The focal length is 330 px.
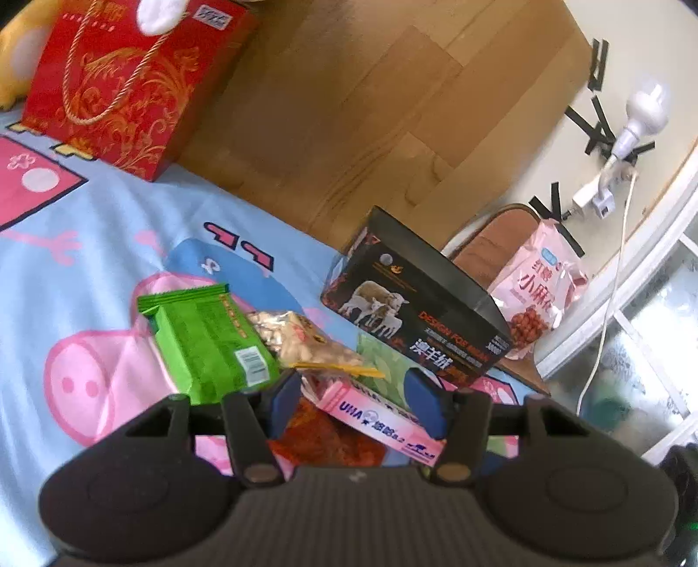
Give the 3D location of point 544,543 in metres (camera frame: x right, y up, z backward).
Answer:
(0.031, -0.040, -0.035)

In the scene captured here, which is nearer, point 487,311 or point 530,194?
point 487,311

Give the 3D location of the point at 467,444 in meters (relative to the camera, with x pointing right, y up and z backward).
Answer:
(0.026, -0.034, -0.068)

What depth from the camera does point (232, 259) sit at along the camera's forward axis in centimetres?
26.1

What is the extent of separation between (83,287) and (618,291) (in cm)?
89.6

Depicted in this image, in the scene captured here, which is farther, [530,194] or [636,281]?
[636,281]

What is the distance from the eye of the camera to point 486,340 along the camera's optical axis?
1.032 ft

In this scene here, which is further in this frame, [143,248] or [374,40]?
[374,40]

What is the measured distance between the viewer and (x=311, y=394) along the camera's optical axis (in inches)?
7.10

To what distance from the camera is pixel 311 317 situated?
275 mm

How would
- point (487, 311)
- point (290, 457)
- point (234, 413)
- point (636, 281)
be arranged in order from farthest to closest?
point (636, 281)
point (487, 311)
point (290, 457)
point (234, 413)

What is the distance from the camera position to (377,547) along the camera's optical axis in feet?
0.131

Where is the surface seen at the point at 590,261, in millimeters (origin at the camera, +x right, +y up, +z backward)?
(521, 86, -588)

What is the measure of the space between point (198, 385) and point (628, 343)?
80.3cm

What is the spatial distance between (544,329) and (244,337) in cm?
51.3

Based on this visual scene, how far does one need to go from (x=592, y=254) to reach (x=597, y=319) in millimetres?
158

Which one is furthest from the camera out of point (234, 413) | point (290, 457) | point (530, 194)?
point (530, 194)

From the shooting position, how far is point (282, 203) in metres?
0.412

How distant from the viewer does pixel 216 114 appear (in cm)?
32.1

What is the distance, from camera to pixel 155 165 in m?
0.252

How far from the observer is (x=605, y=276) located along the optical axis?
1.956 ft

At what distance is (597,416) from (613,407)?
1.77 inches

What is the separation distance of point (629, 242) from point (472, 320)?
1.983 ft
